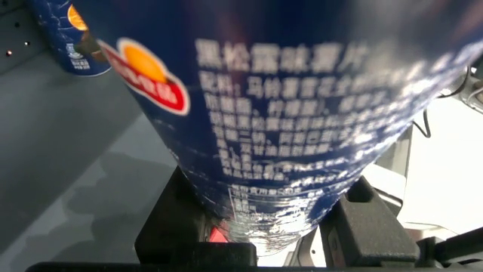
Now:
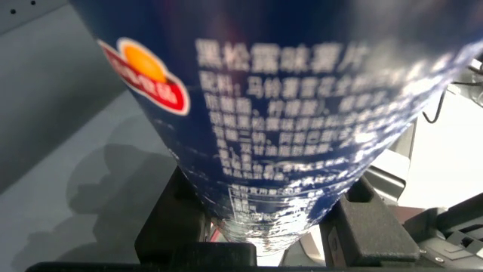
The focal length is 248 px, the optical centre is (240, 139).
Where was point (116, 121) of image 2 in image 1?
[115, 163]
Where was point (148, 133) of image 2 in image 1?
[147, 174]
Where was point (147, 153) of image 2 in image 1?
[147, 195]
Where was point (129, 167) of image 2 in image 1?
[130, 212]
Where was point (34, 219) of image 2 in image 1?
out of view
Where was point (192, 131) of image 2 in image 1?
on the gripper
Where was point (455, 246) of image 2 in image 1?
out of view
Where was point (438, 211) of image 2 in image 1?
[436, 241]
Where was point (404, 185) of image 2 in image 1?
[401, 204]
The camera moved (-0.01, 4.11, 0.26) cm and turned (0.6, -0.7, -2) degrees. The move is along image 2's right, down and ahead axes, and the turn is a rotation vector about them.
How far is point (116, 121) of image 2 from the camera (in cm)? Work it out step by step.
Same point in image 1: (115, 163)
Lens distortion: small
Corrected for the turn = (115, 163) rotated by (-0.6, 0.7, 2) degrees = (118, 161)
Parallax in y = 161 - 121 = 40 px
Pixels from centre = 161 - 139 = 22 px
Depth = (focal length · move down - pixels from centre · move ahead) / parallax = (248 · 4.11 - 22 · 0.26) / 40 = (1019.28 - 5.72) / 40 = 1013.56 / 40 = 25.3 cm
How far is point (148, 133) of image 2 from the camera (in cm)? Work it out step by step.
Same point in image 1: (147, 174)
Lens distortion: small
Corrected for the turn = (147, 174) rotated by (-0.6, 0.7, 2) degrees = (149, 173)
Parallax in y = 173 - 133 = 40 px
Pixels from centre = 173 - 139 = 34 px
Depth = (focal length · move down - pixels from centre · move ahead) / parallax = (248 · 4.11 - 34 · 0.26) / 40 = (1019.28 - 8.84) / 40 = 1010.44 / 40 = 25.3 cm
